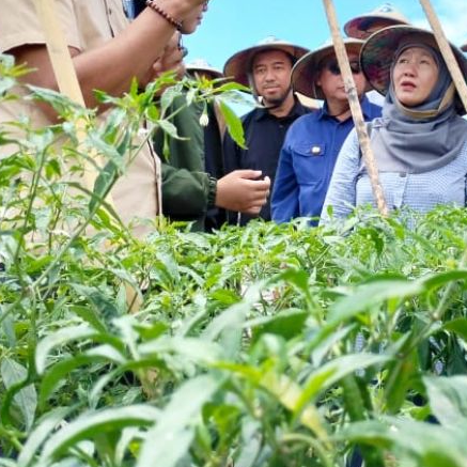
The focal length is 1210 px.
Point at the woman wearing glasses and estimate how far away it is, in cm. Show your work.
Position in the image: (411, 131)
Edge pixels: (402, 208), (424, 31)
Span in the image = √((424 − 402)² + (208 − 31)²) = 178 px
Physical span ≈ 57.6 cm
Distance from the camera = focal length × physical span ÷ span in the image = 1210 × 57.6 ÷ 178 = 391.6 cm
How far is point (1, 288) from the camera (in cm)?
170.3
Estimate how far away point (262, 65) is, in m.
5.127
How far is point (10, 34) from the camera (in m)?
2.388
